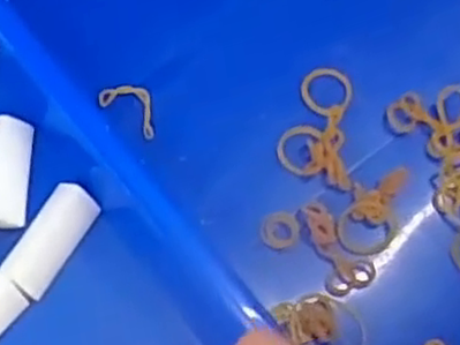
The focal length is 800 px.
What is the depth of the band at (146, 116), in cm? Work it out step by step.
Edge pixels: (98, 93), (155, 135)
Actual span: about 3.1 cm
Apparent span = sqrt((155 - 98)^2 + (135 - 93)^2) = 71 px
Distance = focal length * actual span / apparent span = 800 * 3.1 / 71 = 34.9 cm
